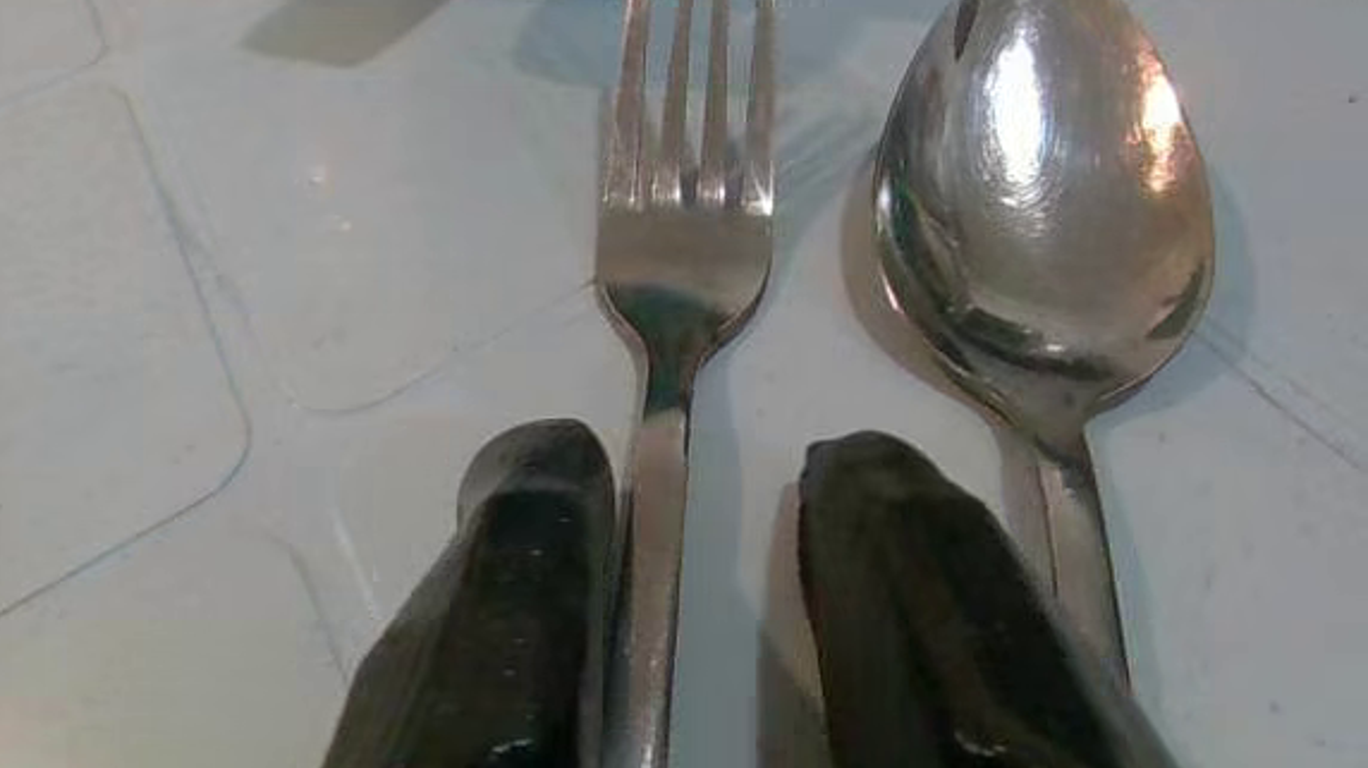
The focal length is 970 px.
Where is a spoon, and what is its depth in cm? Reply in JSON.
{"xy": [1048, 163], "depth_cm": 11.7}
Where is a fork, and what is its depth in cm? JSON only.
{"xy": [680, 216], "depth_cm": 13.4}
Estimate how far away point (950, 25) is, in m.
0.13
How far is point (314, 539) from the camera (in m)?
0.11
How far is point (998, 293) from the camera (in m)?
0.11
